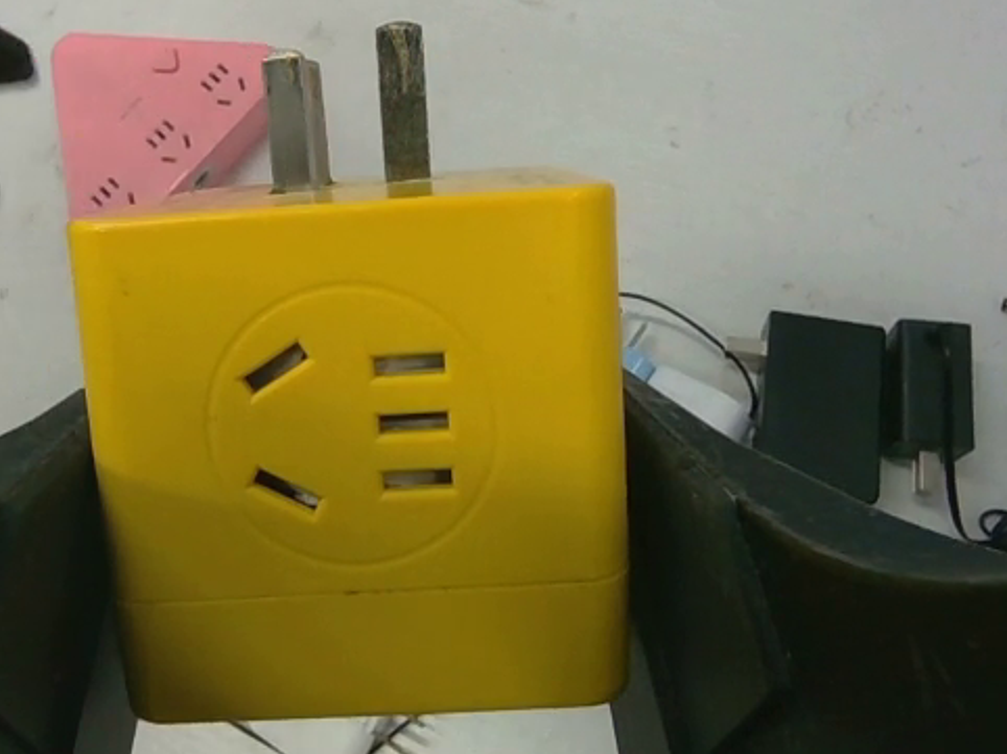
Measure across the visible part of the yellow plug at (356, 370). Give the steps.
True size ≈ 5.6 cm
Edge pixels: (87, 381), (617, 360)
Size in the image = √((617 - 87)² + (381 - 360)²) = 530 px
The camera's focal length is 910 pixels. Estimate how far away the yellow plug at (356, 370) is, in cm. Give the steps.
Depth = focal length · true size / size in the image = 910 · 5.6 / 530 = 9.6 cm
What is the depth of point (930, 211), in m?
0.393
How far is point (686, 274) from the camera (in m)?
0.413
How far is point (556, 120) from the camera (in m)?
0.458
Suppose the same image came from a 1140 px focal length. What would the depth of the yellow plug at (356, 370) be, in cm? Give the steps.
Depth = focal length · true size / size in the image = 1140 · 5.6 / 530 = 12.0 cm
